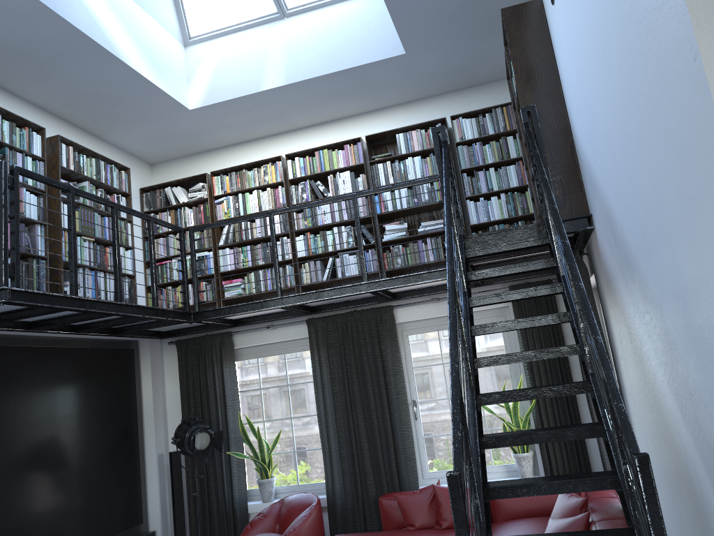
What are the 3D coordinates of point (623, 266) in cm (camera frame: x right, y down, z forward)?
(138, 12, 321)

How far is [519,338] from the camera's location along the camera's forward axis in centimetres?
587

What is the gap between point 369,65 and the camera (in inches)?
228

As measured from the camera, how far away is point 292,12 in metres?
6.03

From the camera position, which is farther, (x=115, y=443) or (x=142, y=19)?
(x=115, y=443)

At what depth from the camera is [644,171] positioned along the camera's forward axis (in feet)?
7.72

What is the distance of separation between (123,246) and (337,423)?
277 cm

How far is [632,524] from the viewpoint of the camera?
86.9 inches

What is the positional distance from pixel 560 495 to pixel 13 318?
4.24m

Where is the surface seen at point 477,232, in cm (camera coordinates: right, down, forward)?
(122, -11, 624)

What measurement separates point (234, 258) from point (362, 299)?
146cm

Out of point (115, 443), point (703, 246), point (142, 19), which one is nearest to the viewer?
point (703, 246)

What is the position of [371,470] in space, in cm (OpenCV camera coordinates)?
(14, 220, 601)

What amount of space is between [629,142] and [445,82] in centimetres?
402

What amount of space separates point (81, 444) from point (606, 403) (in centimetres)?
486

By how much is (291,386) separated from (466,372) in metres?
3.97

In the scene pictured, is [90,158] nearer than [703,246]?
No

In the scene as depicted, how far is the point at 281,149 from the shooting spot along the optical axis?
7.01m

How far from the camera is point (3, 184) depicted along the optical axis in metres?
3.95

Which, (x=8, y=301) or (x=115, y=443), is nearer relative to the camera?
(x=8, y=301)

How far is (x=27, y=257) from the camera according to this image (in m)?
4.98

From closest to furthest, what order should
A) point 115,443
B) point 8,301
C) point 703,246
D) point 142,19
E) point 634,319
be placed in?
point 703,246 < point 634,319 < point 8,301 < point 142,19 < point 115,443

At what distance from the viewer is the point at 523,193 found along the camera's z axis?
6.18m
